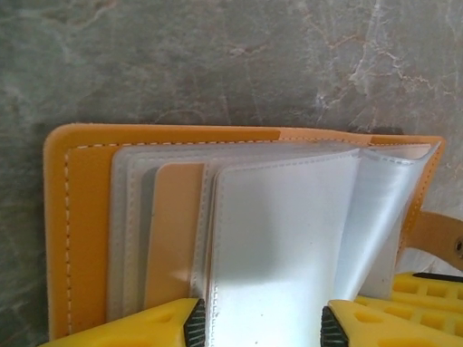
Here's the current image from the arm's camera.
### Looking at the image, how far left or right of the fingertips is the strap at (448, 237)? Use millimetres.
right 77 mm

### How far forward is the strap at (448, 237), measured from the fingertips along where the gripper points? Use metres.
0.056 m

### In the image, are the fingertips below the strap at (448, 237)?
yes

